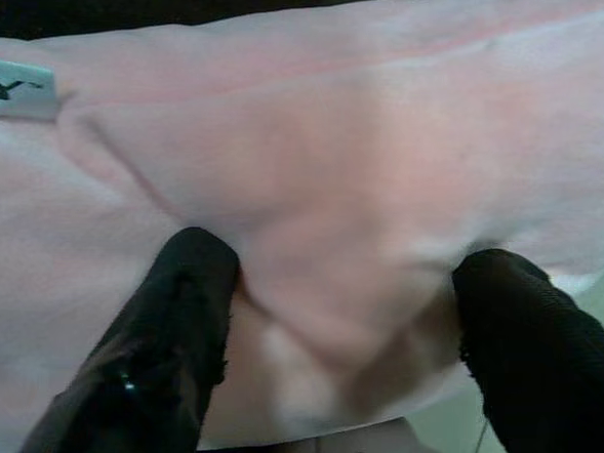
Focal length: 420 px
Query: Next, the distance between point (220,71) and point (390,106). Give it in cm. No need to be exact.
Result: About 3 cm.
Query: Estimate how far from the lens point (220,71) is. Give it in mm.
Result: About 83 mm.
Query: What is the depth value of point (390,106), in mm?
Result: About 80 mm.
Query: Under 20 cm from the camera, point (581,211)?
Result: Yes.
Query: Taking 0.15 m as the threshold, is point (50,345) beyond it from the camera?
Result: No.
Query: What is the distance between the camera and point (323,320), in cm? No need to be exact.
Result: About 9 cm.
